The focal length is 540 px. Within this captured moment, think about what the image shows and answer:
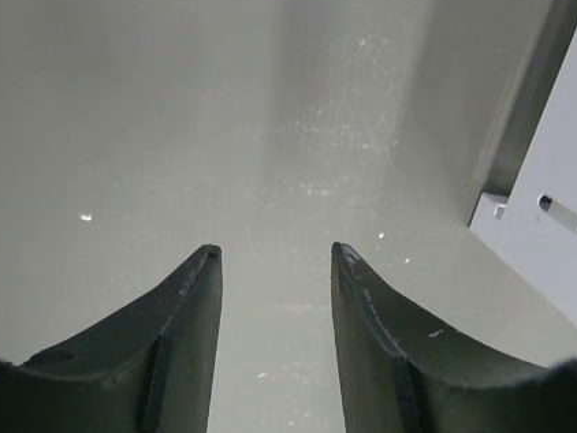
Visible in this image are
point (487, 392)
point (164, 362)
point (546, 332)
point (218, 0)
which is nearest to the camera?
point (487, 392)

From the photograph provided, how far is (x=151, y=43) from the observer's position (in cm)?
19.0

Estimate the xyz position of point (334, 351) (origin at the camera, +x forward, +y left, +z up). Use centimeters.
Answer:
(27.7, -2.3, -6.9)

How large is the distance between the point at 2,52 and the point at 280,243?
134mm

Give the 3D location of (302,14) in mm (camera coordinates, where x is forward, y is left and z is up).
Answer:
(197, -5, 76)

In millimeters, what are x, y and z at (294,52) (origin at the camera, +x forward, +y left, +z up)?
(203, -2, 63)

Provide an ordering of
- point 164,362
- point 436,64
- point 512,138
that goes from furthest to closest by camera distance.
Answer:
point 512,138, point 436,64, point 164,362

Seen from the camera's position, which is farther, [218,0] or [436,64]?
[436,64]

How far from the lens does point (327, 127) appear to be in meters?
0.220

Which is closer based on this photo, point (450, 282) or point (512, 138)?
point (512, 138)

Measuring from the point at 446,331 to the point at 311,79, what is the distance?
142mm

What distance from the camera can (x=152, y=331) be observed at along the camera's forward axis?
0.086 meters

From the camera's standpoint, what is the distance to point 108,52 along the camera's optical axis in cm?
18.8

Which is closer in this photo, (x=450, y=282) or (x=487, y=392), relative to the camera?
(x=487, y=392)

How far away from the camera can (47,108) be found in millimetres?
192

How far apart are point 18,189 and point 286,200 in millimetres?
108

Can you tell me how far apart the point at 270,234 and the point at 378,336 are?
15.5cm

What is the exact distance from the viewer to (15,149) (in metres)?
0.196

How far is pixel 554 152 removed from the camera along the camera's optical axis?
0.695ft

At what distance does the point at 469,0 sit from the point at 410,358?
18.0 centimetres

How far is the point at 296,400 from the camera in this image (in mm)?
287

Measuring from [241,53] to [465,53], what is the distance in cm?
9.3

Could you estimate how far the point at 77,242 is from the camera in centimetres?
21.8
